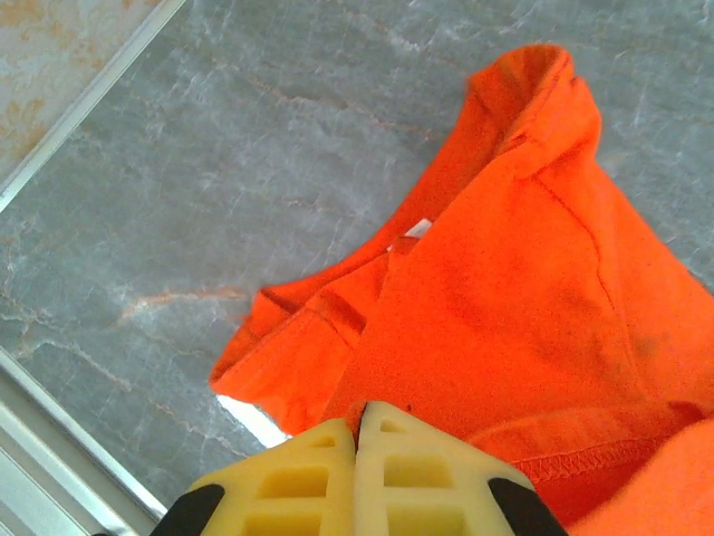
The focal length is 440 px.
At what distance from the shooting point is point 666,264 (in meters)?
0.222

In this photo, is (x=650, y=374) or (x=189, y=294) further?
(x=189, y=294)

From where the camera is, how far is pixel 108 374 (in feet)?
0.812

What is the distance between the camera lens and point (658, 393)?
0.211 meters

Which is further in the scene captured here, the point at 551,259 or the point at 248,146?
the point at 248,146

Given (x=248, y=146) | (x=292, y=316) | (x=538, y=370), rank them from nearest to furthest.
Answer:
(x=538, y=370), (x=292, y=316), (x=248, y=146)

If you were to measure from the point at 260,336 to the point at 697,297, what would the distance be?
0.735 ft

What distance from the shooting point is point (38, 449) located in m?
0.247

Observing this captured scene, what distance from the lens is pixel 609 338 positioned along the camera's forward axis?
20.9cm

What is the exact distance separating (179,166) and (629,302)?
0.822 ft

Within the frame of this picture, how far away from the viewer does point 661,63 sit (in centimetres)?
23.4

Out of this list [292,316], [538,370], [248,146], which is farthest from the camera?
[248,146]

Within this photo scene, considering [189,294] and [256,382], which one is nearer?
[256,382]

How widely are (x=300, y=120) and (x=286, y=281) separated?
0.299 ft

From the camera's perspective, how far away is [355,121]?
244 mm

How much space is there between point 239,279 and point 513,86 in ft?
0.595

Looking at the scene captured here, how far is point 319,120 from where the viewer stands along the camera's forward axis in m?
0.246

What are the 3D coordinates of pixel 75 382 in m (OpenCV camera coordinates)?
(-0.158, 0.065, 0.249)

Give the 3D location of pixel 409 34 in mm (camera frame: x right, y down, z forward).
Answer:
(33, -132, 245)

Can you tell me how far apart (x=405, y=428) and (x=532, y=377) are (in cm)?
14.9

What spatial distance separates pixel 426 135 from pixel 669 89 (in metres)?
0.132

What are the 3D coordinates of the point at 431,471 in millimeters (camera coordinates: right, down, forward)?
(13, 32, 70)

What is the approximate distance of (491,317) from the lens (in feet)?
0.674
